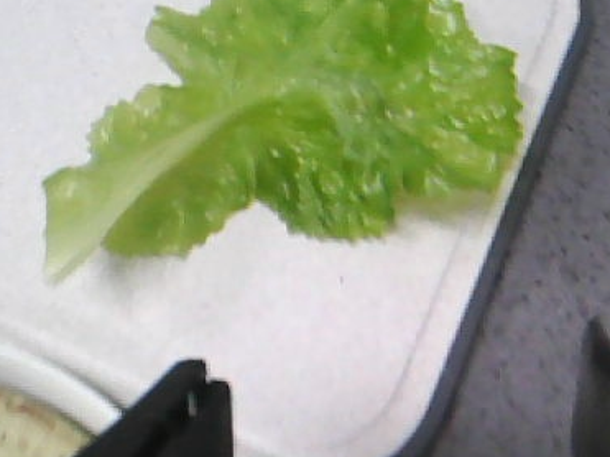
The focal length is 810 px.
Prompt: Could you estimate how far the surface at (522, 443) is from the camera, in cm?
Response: About 24.2 cm from the camera.

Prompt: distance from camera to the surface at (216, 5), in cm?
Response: 30.7 cm.

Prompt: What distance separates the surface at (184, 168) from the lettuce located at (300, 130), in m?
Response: Close to 0.039 m.

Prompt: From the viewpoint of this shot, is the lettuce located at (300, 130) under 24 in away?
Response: yes

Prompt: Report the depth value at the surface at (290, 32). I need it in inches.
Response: Estimated at 11.5 in.

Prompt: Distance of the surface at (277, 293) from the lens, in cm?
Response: About 25.7 cm from the camera.

